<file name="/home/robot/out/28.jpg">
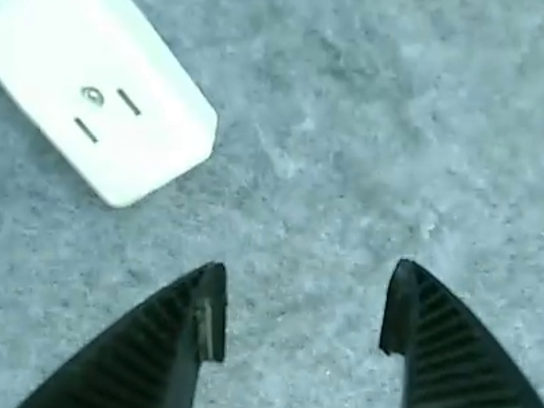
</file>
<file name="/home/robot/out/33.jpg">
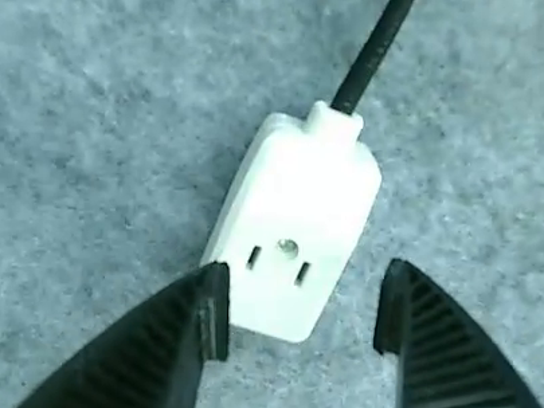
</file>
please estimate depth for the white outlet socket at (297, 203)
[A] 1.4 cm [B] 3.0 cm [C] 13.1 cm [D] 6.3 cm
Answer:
C
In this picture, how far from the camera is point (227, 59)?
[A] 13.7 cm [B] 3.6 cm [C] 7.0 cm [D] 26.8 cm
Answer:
A
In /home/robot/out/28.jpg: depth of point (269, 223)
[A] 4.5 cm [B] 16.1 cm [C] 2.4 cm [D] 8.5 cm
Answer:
B
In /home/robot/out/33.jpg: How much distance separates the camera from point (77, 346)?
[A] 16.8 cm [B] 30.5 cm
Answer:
A
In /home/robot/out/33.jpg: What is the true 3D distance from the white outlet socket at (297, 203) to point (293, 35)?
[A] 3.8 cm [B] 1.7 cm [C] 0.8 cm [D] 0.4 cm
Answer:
A
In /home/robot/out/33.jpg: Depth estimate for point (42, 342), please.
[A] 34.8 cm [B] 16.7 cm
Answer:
B
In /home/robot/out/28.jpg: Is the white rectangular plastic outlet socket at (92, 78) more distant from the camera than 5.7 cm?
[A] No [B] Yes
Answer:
B
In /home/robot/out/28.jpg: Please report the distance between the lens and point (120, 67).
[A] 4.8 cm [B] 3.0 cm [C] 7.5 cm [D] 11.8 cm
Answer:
D
